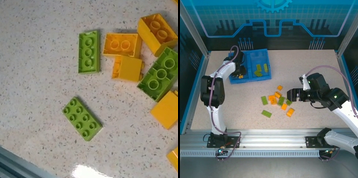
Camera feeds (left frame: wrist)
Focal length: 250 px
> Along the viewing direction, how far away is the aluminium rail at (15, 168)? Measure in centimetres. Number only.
44.1
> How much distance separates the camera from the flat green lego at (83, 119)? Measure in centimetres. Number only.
37.0
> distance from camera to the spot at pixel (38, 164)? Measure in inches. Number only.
16.3
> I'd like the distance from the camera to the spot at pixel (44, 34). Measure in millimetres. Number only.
446
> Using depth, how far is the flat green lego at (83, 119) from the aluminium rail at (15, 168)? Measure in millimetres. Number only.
167
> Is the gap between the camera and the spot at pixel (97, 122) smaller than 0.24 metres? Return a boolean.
False
